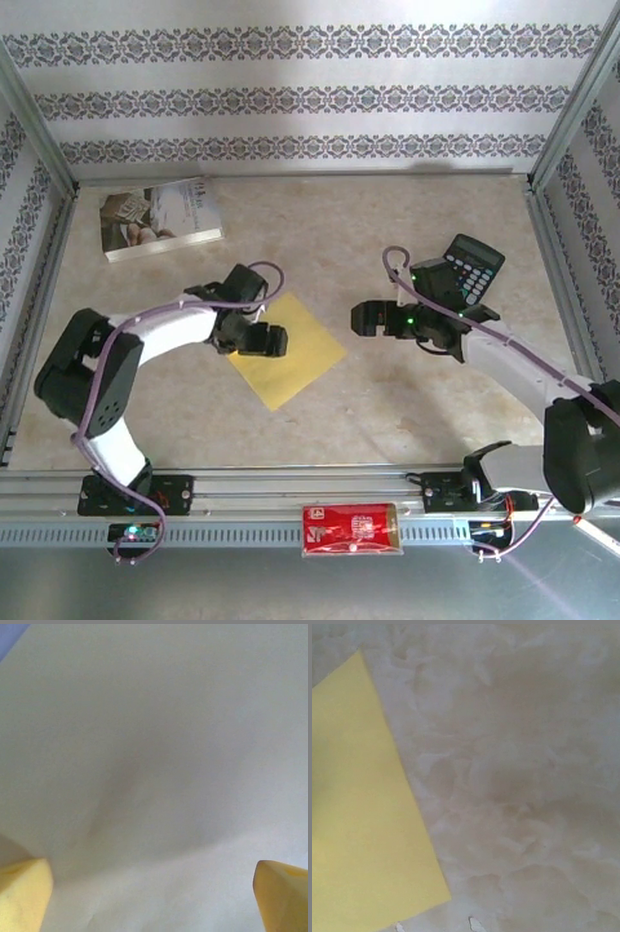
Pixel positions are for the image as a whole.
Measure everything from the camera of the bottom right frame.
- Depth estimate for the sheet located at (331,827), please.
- 24.3 centimeters
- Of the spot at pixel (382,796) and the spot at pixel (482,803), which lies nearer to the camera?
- the spot at pixel (482,803)
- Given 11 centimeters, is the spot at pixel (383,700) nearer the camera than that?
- no
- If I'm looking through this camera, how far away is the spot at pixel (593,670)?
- 18.2 centimeters
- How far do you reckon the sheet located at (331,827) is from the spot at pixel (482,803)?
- 11.9 centimeters
